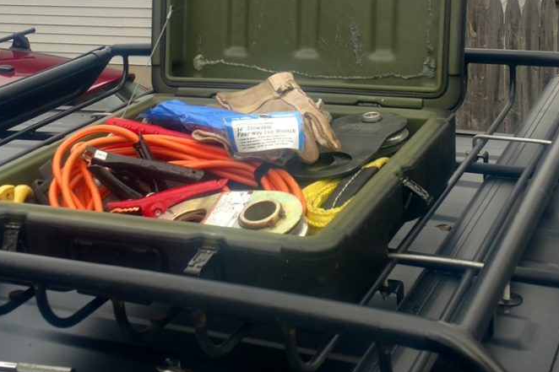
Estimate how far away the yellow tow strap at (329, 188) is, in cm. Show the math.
Opposite edges: (384, 156), (309, 233)
Actual size ≈ 25.2 cm
Size in pixels = √((384 - 309)² + (233 - 156)²) = 107 px
Focal length ≈ 920 px
Distance = focal length × actual size / size in pixels = 920 × 25.2 / 107 = 216.7 cm
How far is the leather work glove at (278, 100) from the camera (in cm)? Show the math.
Opposite edges: (216, 95), (340, 150)
Actual size ≈ 38.6 cm
Size in pixels = √((340 - 216)² + (150 - 95)²) = 136 px
Distance = focal length × actual size / size in pixels = 920 × 38.6 / 136 = 261.1 cm
